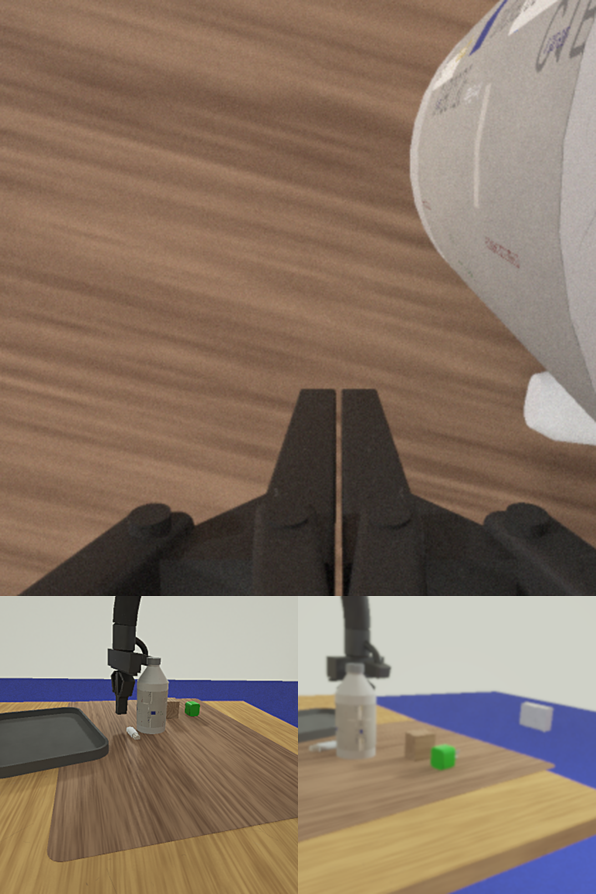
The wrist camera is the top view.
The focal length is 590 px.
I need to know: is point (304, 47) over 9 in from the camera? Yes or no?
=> no
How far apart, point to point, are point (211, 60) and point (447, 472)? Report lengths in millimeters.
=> 112 mm
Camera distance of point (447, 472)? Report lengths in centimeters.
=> 14.8 cm
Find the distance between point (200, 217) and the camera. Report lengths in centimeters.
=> 13.8 cm
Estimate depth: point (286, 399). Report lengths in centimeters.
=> 14.6 cm
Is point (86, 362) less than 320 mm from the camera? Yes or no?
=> yes
